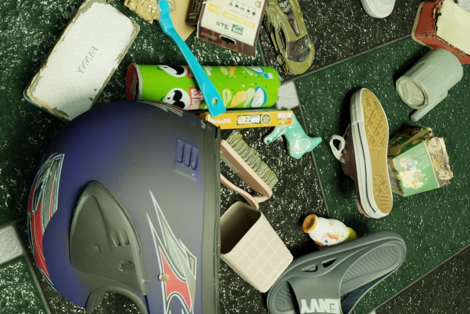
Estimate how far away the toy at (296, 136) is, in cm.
88.4
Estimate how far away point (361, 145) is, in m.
0.88
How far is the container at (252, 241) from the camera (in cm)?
82.4
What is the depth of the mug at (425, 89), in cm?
100.8
